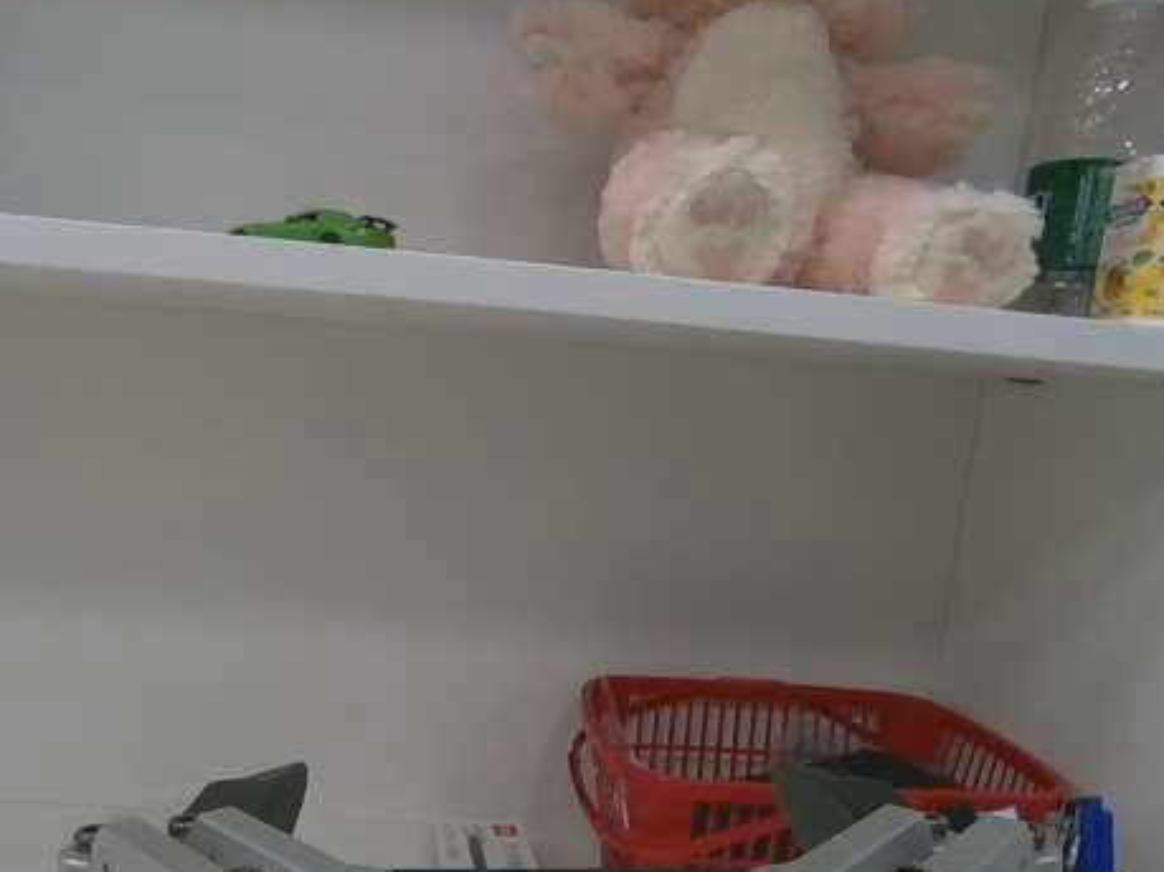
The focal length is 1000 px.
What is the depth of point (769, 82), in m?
0.491
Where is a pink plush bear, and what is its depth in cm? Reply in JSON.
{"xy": [767, 110], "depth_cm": 48.7}
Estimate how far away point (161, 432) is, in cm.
61.8
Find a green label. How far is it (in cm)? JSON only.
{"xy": [1066, 214], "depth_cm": 49.2}
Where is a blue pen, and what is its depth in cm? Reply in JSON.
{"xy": [1094, 858], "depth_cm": 44.4}
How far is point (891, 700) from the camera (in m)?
0.668
